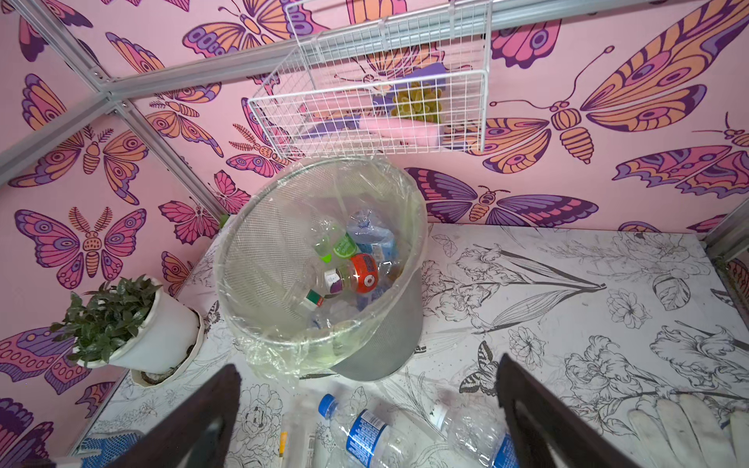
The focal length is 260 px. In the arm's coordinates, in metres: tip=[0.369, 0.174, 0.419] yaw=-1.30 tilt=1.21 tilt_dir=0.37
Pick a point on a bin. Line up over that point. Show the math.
Bin: pixel (260, 250)
Going straight down, the gripper lands at: (439, 461)
Error right in the picture ≈ -0.209 m
Error up in the picture ≈ 0.213 m
Picture right, in the arm's axes = (cos(yaw), sin(yaw)) = (cos(-1.30), sin(-1.30)) = (0.267, -0.964)
Picture up, in the arm's axes = (-sin(yaw), cos(yaw)) = (0.964, 0.267)
Move = error right · picture right + error up · picture up = -0.209 · (0.267, -0.964) + 0.213 · (0.964, 0.267) = (0.150, 0.258) m
Target = tip + move = (0.369, 0.174) + (0.150, 0.258) = (0.519, 0.432) m
Length of the move = √(0.150² + 0.258²) = 0.298 m
Lined up before moving (within 0.02 m)? 0.298 ≥ 0.02, so no
